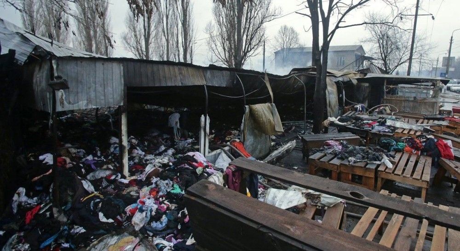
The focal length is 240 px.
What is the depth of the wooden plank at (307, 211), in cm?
218.9
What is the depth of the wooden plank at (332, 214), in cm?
180.5
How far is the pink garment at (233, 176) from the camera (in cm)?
224.0
